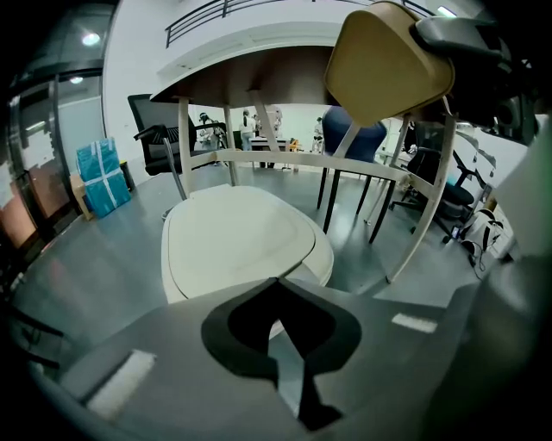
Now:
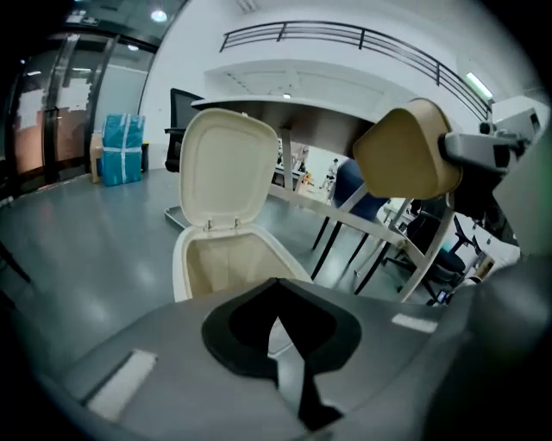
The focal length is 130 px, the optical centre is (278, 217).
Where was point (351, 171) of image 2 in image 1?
[336, 120]
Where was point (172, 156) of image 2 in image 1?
[150, 159]
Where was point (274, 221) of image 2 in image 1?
[273, 193]
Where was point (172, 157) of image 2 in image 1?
[150, 160]
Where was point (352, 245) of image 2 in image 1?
[355, 197]
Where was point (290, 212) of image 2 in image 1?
[286, 180]
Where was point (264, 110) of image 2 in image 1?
[228, 77]
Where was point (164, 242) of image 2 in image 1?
hidden
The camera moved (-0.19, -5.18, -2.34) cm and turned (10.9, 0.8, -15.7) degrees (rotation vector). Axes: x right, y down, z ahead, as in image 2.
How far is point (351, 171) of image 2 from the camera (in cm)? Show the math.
Same point in image 1: (336, 120)
Lens distortion: too large to triangulate
Depth ≈ 82.2 cm
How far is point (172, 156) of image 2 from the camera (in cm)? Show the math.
Same point in image 1: (150, 159)
Lens distortion: too large to triangulate
Depth ≈ 70.3 cm
